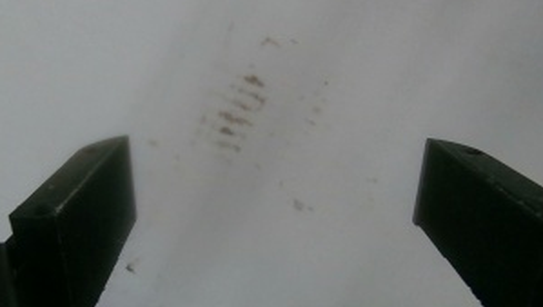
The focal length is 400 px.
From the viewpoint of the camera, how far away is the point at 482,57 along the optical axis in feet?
1.007

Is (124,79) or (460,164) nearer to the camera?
(460,164)

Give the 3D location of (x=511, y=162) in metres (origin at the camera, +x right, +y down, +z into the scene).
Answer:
(0.176, 0.007, 0.306)

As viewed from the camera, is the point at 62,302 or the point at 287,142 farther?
the point at 287,142

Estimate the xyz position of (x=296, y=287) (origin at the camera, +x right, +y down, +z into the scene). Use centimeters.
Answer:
(1.9, 10.3, 30.8)

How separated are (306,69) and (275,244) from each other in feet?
0.451

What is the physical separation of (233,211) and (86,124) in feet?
0.464

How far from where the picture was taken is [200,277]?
0.310 metres

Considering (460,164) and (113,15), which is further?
(113,15)

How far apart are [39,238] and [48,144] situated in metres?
0.291

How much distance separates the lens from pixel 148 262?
311 mm

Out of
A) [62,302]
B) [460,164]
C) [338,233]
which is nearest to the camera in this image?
[62,302]

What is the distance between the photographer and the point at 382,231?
30.7 cm

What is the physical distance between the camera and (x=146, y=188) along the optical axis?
0.312 metres

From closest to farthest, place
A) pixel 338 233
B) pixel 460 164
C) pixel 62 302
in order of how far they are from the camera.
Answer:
pixel 62 302 → pixel 460 164 → pixel 338 233

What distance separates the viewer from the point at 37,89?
0.315m

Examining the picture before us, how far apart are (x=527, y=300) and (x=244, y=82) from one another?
10.22 inches

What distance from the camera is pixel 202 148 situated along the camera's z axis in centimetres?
31.1

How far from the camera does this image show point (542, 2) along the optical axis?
1.006 feet

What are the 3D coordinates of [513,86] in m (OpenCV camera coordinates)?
(0.178, -0.050, 0.306)

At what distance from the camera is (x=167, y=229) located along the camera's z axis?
0.311 metres

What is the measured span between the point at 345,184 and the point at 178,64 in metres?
0.162

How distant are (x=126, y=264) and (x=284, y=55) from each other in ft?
0.688
